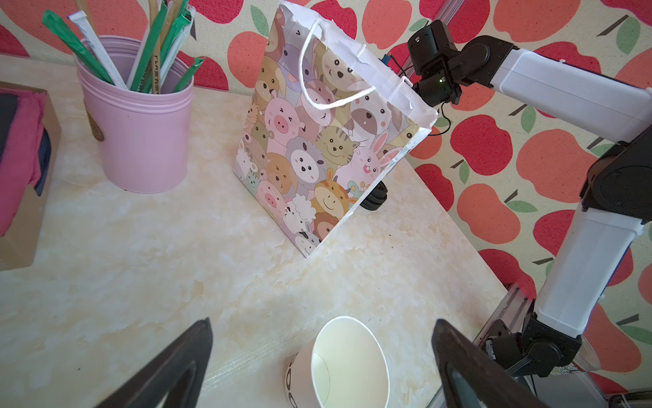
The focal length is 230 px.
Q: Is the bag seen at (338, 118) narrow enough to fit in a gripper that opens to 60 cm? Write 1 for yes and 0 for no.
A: 1
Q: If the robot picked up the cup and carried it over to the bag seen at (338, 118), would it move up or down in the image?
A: Up.
